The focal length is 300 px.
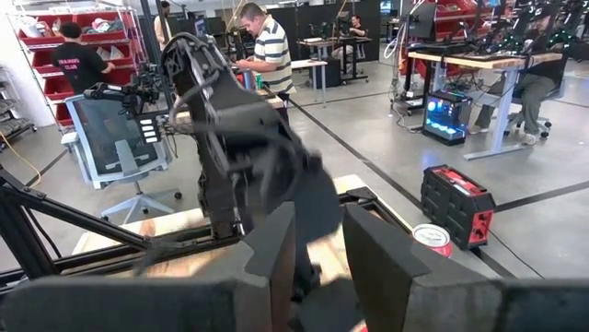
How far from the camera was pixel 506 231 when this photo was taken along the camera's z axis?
2.026m

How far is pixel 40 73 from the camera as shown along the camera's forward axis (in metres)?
3.812

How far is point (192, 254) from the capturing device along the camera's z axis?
656 millimetres

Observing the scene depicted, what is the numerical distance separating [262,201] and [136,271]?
0.531 meters

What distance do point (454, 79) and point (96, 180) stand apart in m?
3.939

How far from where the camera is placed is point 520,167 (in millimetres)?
2765

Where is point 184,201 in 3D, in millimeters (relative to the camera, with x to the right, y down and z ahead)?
(-962, 330, 2630)

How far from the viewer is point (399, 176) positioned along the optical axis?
2822 mm

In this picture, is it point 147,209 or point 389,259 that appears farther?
point 147,209

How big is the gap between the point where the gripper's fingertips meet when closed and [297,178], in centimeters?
11.9

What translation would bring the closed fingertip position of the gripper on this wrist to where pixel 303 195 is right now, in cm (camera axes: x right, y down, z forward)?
(-0.3, 0.6, 12.4)

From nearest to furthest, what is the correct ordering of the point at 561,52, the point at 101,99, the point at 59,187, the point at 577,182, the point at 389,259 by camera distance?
the point at 389,259, the point at 101,99, the point at 577,182, the point at 561,52, the point at 59,187

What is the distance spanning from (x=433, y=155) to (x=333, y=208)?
3.254m

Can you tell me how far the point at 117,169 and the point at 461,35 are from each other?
4.050 metres

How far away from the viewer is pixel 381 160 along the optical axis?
3.148 meters

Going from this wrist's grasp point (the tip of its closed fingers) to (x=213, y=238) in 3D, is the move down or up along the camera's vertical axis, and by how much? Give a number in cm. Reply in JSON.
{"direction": "down", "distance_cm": 15.0}

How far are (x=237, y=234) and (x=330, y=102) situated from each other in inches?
188.05

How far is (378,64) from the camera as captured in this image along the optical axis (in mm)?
6335

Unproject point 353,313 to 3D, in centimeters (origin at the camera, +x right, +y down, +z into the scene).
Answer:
(4.7, 11.7, 23.3)

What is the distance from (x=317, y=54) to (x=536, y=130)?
12.536 feet

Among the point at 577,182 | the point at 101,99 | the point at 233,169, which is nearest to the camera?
the point at 233,169

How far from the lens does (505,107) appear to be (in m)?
2.974

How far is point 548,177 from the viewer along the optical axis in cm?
257.6

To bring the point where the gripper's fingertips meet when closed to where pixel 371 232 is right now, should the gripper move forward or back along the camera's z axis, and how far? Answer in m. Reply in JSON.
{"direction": "back", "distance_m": 0.029}

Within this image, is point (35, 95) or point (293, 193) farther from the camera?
point (35, 95)

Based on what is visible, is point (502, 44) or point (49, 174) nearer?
point (502, 44)

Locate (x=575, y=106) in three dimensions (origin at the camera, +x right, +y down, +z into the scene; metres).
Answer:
(3.822, -0.776, 4.009)
